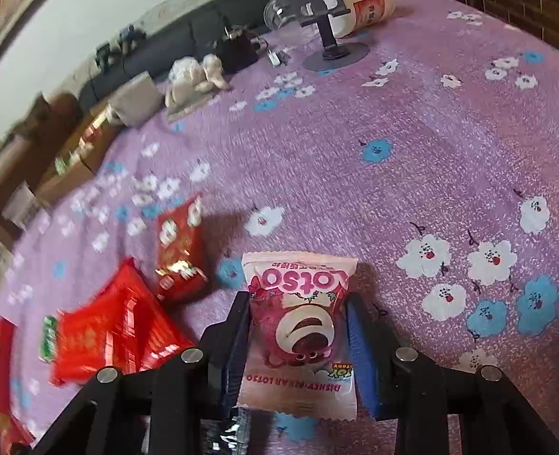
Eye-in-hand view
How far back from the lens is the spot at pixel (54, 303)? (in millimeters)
234 millimeters from the camera.

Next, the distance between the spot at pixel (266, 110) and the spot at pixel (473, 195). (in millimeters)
Estimated: 206 millimeters.

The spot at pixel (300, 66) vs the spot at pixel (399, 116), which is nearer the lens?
The spot at pixel (399, 116), by the look of it.

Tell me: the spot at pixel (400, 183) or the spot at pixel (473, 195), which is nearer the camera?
Going with the spot at pixel (473, 195).

